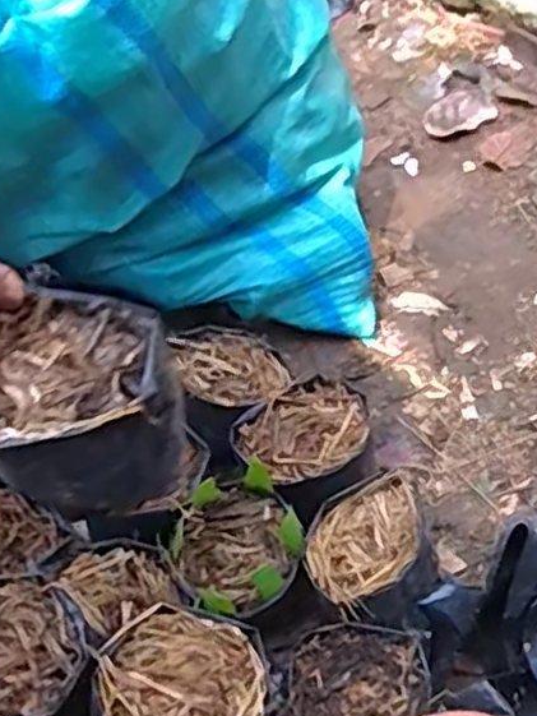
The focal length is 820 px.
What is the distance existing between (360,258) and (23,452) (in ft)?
1.748

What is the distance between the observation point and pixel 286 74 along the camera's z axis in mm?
821

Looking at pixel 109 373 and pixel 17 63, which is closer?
pixel 109 373

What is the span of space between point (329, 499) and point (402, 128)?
0.718 meters

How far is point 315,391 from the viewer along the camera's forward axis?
775 millimetres

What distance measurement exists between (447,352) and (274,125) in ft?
1.020

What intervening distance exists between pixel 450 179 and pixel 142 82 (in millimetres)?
621

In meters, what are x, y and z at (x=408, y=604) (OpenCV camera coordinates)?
(0.116, 0.205, 0.655)

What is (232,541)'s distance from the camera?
0.693 metres

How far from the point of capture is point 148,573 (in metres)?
0.679

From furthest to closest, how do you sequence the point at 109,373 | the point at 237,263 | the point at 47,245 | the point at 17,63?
the point at 237,263, the point at 47,245, the point at 17,63, the point at 109,373

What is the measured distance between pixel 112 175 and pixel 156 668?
0.396m

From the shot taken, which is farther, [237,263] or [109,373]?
[237,263]

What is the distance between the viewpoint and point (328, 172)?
2.967 feet

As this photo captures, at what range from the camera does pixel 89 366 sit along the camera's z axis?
1.627ft

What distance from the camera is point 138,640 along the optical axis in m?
0.547

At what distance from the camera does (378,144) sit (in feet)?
3.973

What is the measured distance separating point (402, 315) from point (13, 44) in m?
0.532

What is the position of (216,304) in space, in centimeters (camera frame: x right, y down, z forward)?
(-5.4, -5.5, 93.9)

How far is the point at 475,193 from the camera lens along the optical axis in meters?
1.143

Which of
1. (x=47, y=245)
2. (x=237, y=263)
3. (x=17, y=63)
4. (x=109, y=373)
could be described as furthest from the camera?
(x=237, y=263)

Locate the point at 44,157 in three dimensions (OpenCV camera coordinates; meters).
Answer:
(-0.164, -0.146, 0.669)
